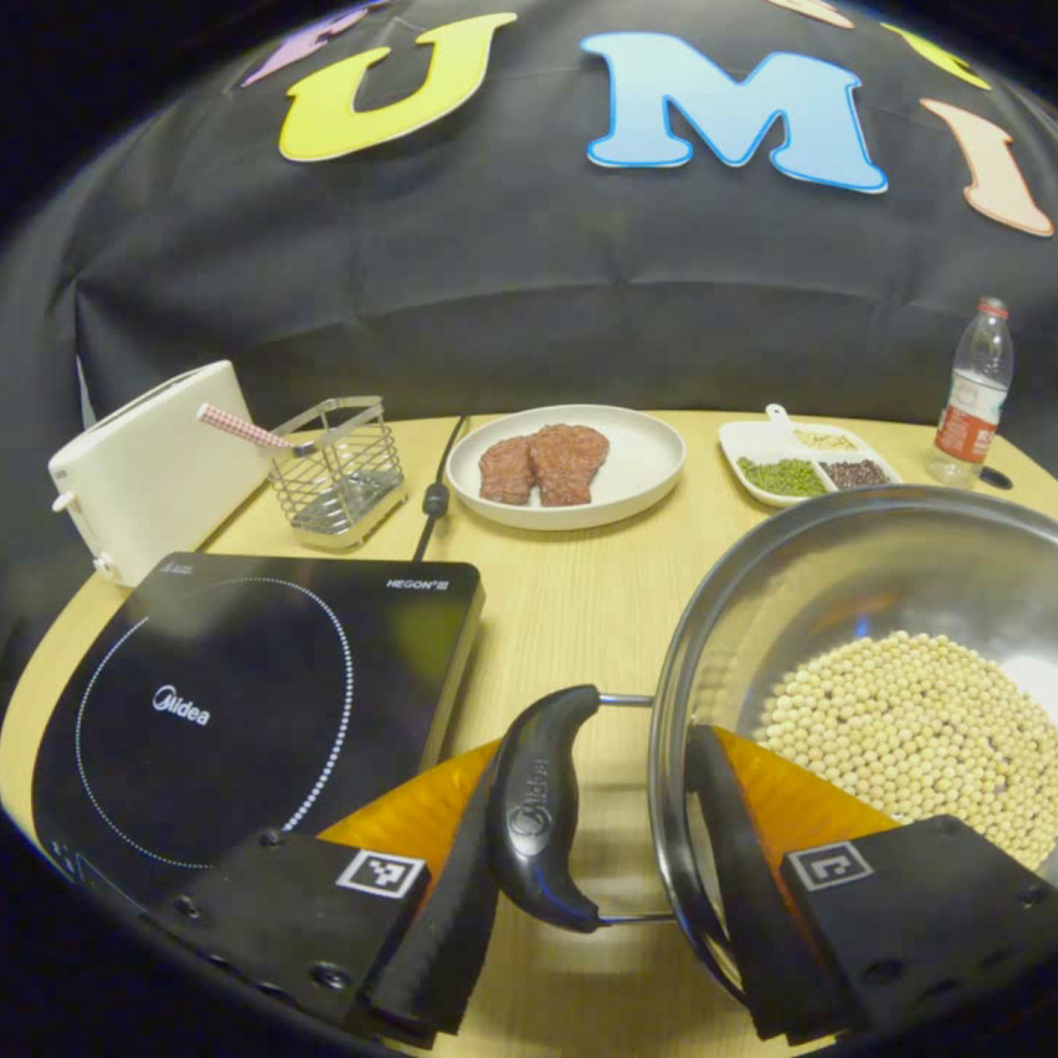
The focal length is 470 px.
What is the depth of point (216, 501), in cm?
38.4
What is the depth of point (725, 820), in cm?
8.5
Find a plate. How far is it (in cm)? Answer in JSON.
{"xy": [638, 460], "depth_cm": 45.4}
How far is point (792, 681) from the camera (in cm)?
20.2
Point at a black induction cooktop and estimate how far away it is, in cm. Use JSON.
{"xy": [253, 710], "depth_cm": 16.6}
